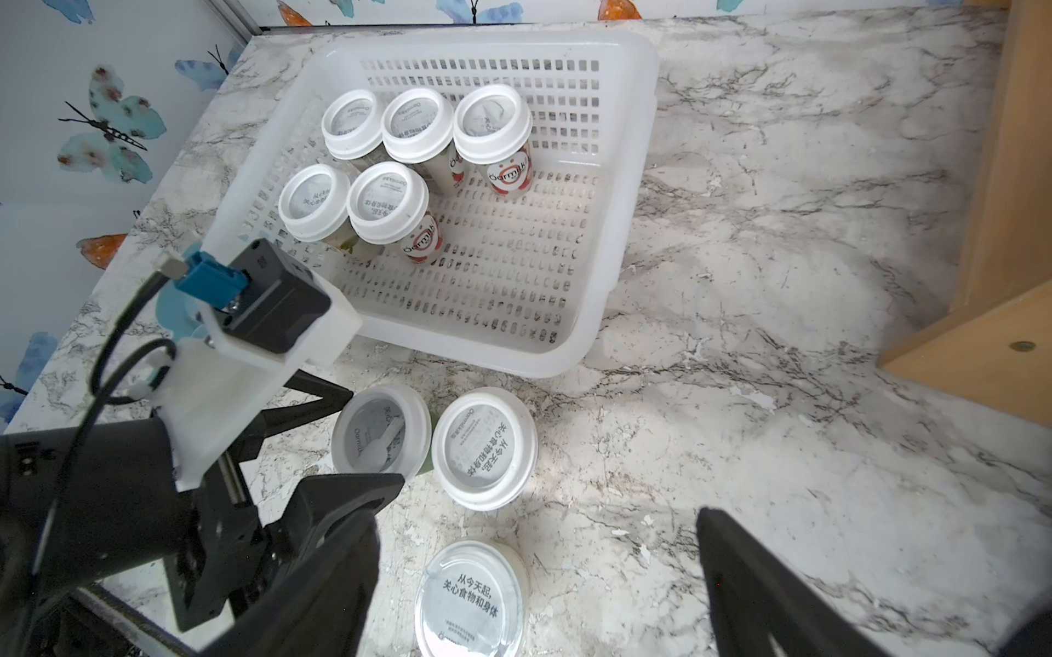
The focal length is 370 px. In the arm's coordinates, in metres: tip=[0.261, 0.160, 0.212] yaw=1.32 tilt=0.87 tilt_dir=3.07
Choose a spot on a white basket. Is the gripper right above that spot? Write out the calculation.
White basket: pixel (506, 304)
Going straight down, the gripper lands at: (587, 504)
Error right in the picture ≈ -0.068 m
Error up in the picture ≈ 0.161 m
Picture right, in the arm's axes = (cos(yaw), sin(yaw)) = (cos(1.32), sin(1.32)) = (0.248, 0.969)
Picture up, in the arm's axes = (-sin(yaw), cos(yaw)) = (-0.969, 0.248)
Move = error right · picture right + error up · picture up = -0.068 · (0.248, 0.969) + 0.161 · (-0.969, 0.248) = (-0.173, -0.026) m
Target = tip + move = (0.261, 0.160) + (-0.173, -0.026) = (0.088, 0.134) m
Length of the move = √((-0.173)² + (-0.026)²) = 0.175 m
Lined up (within 0.02 m)? 0.175 ≥ 0.02, so no
